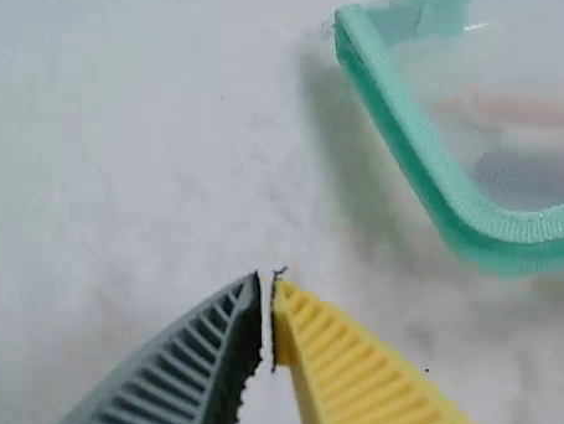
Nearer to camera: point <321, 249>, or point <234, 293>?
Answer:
Point <234, 293>, by the look of it.
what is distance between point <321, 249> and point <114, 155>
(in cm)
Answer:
About 9.6 centimeters apart.
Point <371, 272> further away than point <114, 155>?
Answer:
No
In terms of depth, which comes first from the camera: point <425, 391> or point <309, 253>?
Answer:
Point <425, 391> is nearer.
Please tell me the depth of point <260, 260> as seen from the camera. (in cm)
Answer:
Roughly 20.2 centimeters from the viewpoint.
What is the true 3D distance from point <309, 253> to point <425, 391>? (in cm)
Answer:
~10.9 centimeters
